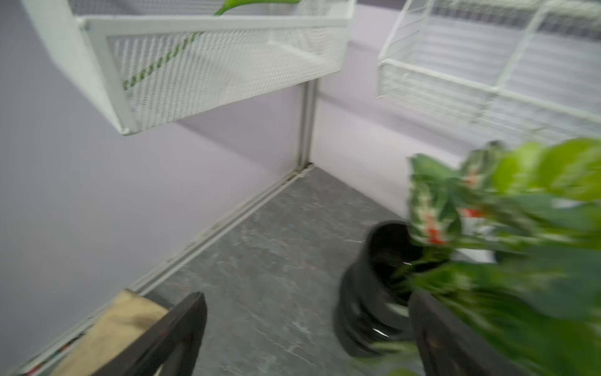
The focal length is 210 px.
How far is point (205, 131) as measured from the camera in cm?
37.3

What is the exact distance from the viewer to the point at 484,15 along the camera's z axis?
30.1 cm

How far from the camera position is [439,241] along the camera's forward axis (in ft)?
0.590

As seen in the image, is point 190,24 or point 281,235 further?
point 281,235

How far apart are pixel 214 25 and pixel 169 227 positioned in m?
0.359

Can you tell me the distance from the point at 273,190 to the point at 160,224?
0.798 ft

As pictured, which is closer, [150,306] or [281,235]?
[150,306]

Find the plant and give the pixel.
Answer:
(521, 201)

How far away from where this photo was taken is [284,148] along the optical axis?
56.6 cm

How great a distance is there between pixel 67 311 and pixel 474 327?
50.5 centimetres

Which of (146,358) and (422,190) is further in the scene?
(422,190)

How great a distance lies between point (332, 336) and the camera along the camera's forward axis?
1.030ft

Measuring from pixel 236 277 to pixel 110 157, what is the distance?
24.8 cm

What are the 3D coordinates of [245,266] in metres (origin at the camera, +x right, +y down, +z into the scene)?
(-0.103, 0.137, 0.379)

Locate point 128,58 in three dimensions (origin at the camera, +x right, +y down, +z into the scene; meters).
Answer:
(-0.096, -0.065, 0.116)

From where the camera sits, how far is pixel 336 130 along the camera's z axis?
554 mm

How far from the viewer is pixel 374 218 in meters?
0.483

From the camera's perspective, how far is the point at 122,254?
348 mm
